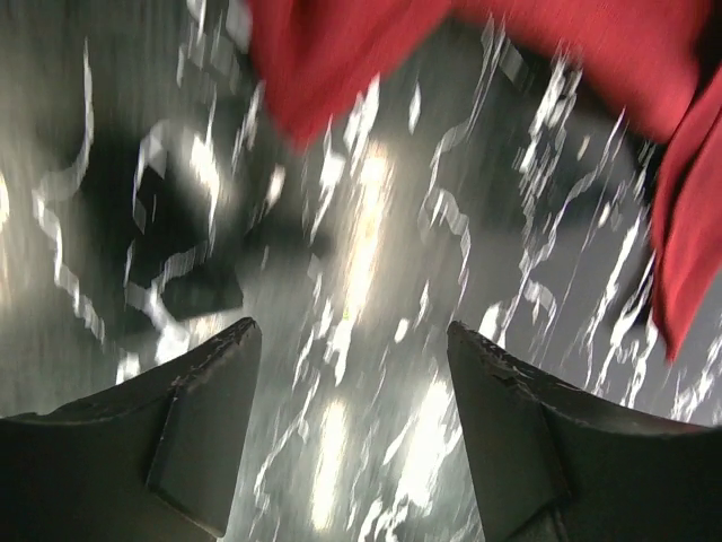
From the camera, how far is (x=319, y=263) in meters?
0.17

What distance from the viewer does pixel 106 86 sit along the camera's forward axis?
4.61 inches

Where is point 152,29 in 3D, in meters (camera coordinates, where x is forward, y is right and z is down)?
(0.117, -0.057, -0.066)

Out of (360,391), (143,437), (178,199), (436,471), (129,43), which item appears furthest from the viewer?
(436,471)

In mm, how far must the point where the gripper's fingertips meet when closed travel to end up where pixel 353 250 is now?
38

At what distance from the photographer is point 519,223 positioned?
21.3cm

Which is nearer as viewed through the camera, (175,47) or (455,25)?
(175,47)

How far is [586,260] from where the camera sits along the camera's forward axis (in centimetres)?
25.1

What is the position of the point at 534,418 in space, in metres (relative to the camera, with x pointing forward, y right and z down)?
(0.078, 0.031, 0.026)

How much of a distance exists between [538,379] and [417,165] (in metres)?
0.10

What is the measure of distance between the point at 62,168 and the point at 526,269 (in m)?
0.20

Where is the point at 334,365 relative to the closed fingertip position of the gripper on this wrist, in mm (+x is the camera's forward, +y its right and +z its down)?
(43, -10, 20)

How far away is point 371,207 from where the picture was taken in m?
0.17

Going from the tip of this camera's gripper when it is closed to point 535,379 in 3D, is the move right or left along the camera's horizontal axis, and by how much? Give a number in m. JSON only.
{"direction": "right", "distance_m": 0.040}

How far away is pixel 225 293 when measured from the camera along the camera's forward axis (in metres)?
0.15

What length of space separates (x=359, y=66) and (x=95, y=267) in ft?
0.33

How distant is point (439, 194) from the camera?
0.18m

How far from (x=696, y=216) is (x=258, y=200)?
0.27 metres

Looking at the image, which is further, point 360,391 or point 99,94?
point 360,391

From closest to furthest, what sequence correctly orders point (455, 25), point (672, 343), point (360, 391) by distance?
1. point (455, 25)
2. point (360, 391)
3. point (672, 343)

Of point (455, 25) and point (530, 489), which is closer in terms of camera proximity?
point (530, 489)

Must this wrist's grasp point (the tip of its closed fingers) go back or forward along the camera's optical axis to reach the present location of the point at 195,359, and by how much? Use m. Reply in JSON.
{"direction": "back", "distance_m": 0.045}

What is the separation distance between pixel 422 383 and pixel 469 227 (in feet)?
0.27

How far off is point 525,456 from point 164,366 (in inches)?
3.08

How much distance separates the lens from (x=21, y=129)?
4.42 inches

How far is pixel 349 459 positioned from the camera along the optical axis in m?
0.22

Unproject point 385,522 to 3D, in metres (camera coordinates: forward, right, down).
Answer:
(0.256, 0.013, 0.145)
